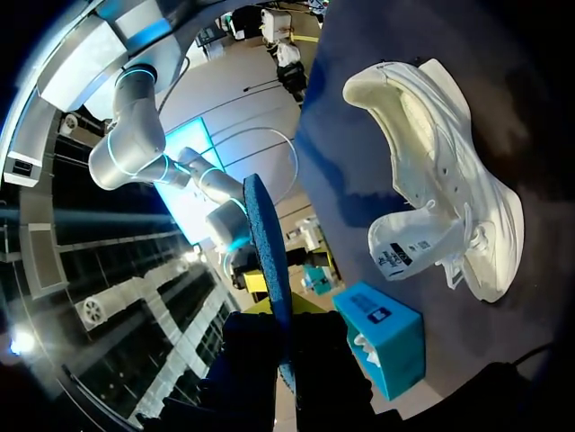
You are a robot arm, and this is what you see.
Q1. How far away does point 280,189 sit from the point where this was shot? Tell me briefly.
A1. Point 280,189 lies at roughly 2.21 m from the camera.

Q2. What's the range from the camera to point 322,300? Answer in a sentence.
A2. Relative to the camera, point 322,300 sits at a depth of 2.53 m.

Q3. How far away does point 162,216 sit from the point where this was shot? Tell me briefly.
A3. The scene depth at point 162,216 is 5.00 m.

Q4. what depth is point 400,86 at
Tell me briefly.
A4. Looking through the camera, point 400,86 is about 0.11 m away.

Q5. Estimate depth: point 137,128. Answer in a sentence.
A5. From where the picture was taken, point 137,128 is about 0.25 m away.

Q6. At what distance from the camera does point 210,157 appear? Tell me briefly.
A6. Point 210,157 sits 1.51 m from the camera.

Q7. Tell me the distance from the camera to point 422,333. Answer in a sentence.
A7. As far as I can tell, point 422,333 is 0.32 m from the camera.

